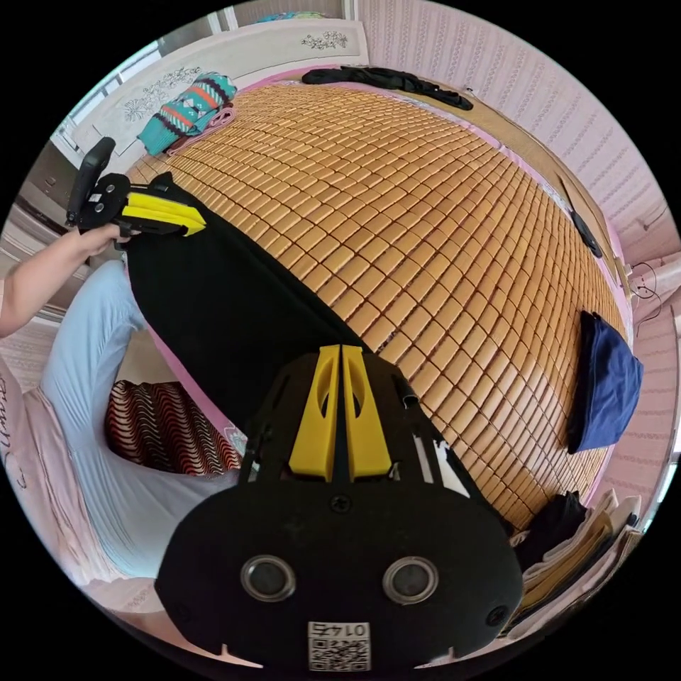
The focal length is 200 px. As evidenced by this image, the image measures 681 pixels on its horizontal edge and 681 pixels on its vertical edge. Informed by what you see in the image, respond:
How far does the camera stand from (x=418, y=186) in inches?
10.47

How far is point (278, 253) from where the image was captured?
245 millimetres

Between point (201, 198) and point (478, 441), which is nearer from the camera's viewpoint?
point (478, 441)

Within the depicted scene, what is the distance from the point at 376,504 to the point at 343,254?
0.259 meters

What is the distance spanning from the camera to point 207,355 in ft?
0.734

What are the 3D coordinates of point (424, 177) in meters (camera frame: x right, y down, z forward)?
(0.148, -0.311, 0.268)

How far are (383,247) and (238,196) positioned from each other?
0.273 meters

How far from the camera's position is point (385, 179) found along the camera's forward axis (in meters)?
0.271

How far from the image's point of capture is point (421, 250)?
0.796ft

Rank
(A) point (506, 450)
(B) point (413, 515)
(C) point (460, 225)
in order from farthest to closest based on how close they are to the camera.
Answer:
(C) point (460, 225) → (A) point (506, 450) → (B) point (413, 515)

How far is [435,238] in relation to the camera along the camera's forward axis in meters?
0.246

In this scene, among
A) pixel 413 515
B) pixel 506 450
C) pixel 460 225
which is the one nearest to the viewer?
pixel 413 515

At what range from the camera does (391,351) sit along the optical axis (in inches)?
8.87

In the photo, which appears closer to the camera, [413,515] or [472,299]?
[413,515]

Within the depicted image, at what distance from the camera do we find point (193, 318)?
0.741 feet

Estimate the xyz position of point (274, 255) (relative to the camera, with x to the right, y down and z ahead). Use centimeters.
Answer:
(-9.5, -12.5, 24.5)

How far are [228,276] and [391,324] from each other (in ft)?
0.721

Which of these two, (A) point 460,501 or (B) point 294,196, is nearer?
(A) point 460,501

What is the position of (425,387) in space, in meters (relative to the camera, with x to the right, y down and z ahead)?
(0.095, 0.046, 0.219)

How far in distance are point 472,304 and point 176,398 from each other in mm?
714

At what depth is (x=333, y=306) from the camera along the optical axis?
9.20 inches

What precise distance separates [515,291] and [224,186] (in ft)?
1.801

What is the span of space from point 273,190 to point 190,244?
0.164m
